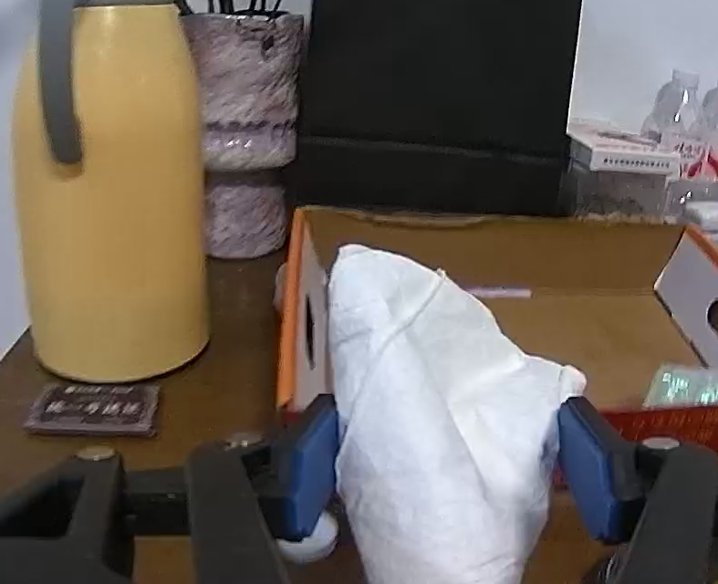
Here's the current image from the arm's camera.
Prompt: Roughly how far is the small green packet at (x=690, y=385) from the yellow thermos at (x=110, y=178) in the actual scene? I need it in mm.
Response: 376 mm

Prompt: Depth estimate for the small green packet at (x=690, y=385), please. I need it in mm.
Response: 374 mm

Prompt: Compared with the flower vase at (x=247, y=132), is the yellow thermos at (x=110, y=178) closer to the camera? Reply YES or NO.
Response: YES

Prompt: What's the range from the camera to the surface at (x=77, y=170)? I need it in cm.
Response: 38.4 cm

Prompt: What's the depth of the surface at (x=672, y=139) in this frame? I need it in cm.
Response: 68.2 cm

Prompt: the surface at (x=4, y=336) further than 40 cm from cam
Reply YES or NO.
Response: YES

